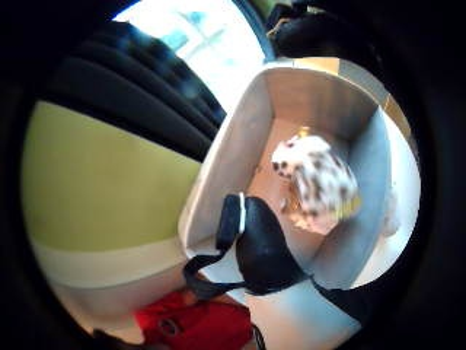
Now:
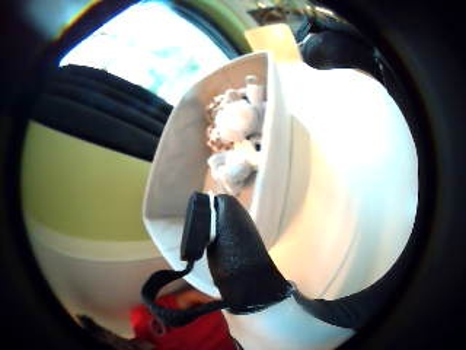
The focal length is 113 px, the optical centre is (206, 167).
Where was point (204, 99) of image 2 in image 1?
[267, 98]
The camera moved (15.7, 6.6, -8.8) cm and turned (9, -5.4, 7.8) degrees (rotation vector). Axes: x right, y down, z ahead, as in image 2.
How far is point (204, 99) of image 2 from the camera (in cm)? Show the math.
Match in image 1: (267, 98)
Lens distortion: too large to triangulate
Depth by eye ≈ 33.1 cm
